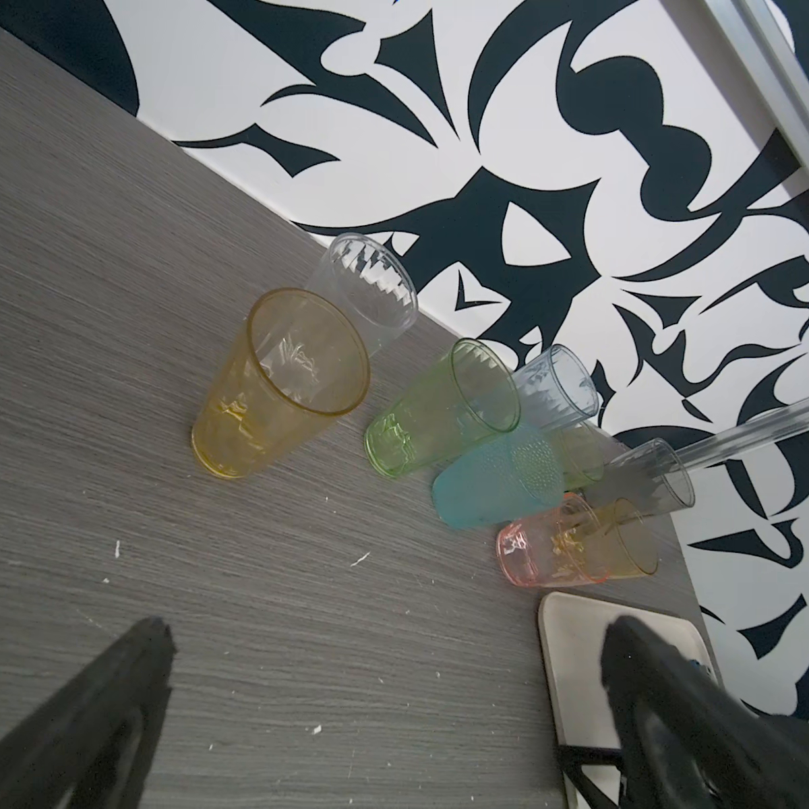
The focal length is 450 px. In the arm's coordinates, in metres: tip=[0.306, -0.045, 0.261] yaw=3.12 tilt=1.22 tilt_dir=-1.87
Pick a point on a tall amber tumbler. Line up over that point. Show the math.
Tall amber tumbler: at (266, 408)
Going straight down, the gripper lands at: (114, 721)
Offset right in the picture ≈ 0.011 m
Offset up in the picture ≈ 0.133 m
Picture right, in the arm's axes = (cos(yaw), sin(yaw)) = (cos(3.12), sin(3.12)) = (-1.000, 0.022)
Picture up, in the arm's axes = (-sin(yaw), cos(yaw)) = (-0.022, -1.000)
Move = offset right × picture right + offset up × picture up = 0.011 × (-1.000, 0.022) + 0.133 × (-0.022, -1.000) = (-0.014, -0.133) m
Target = tip + move = (0.306, -0.045) + (-0.014, -0.133) = (0.292, -0.178) m
Length of the move = √((-0.014)² + (-0.133)²) = 0.134 m
Lined up to begin with (within 0.02 m)? 0.134 ≥ 0.02, so no
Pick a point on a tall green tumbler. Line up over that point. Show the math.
Tall green tumbler: at (459, 406)
Going straight down, the gripper lands at: (114, 721)
Offset right in the picture ≈ 0.154 m
Offset up in the picture ≈ 0.185 m
Picture right, in the arm's axes = (cos(yaw), sin(yaw)) = (cos(3.12), sin(3.12)) = (-1.000, 0.022)
Picture up, in the arm's axes = (-sin(yaw), cos(yaw)) = (-0.022, -1.000)
Move = offset right × picture right + offset up × picture up = 0.154 × (-1.000, 0.022) + 0.185 × (-0.022, -1.000) = (-0.158, -0.182) m
Target = tip + move = (0.306, -0.045) + (-0.158, -0.182) = (0.148, -0.227) m
Length of the move = √((-0.158)² + (-0.182)²) = 0.241 m
Lined up to begin with (within 0.02 m)? 0.241 ≥ 0.02, so no
